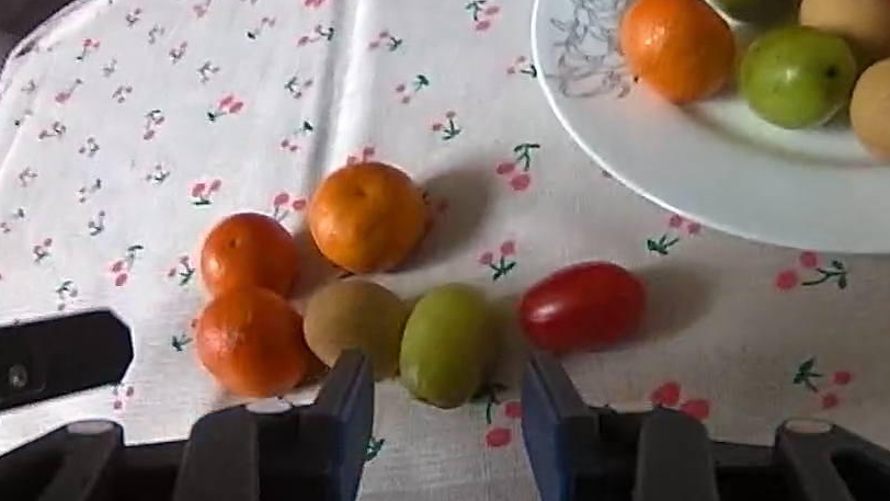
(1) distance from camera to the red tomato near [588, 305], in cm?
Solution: 18.7 centimeters
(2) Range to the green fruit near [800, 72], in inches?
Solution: 7.3 inches
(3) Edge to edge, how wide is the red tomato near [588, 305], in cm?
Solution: 2.0 centimeters
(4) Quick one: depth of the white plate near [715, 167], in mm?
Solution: 201 millimeters
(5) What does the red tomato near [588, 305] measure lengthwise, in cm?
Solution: 3.0 centimeters
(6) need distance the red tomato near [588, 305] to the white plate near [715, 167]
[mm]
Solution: 51 millimeters
